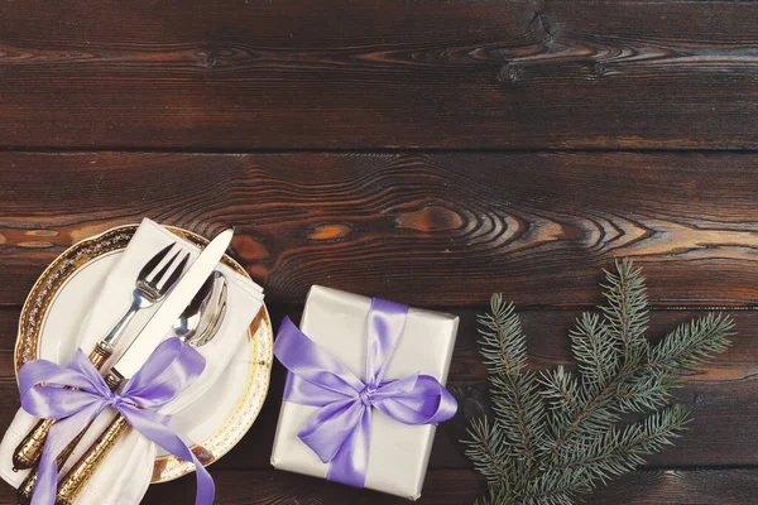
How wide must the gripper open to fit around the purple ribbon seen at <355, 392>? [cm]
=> 12.8 centimetres.
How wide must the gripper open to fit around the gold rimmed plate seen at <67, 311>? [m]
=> 0.197 metres.
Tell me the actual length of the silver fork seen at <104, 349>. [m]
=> 0.206 metres.
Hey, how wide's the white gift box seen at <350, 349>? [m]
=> 0.122 metres.
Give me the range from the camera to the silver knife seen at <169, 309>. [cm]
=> 75.2 centimetres.
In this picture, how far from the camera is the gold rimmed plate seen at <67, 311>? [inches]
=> 30.7 inches.
